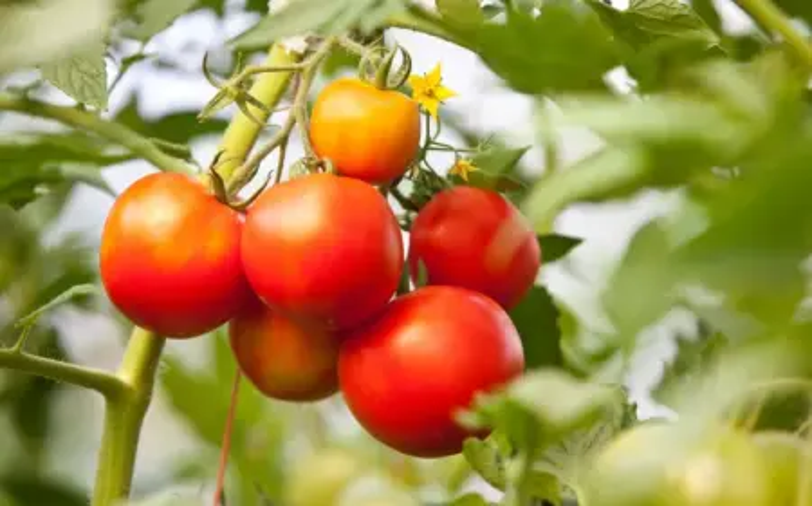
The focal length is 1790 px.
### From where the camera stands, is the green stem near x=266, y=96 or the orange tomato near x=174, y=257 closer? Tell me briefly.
The orange tomato.

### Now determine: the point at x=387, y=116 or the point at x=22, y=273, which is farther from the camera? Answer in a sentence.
The point at x=22, y=273 lies farther out.

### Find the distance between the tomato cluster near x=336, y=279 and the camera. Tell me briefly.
Roughly 67.0 cm from the viewpoint.

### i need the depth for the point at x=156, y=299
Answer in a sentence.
I'd say 70.6 cm.

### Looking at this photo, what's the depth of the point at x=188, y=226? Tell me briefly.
70.1 cm or so.

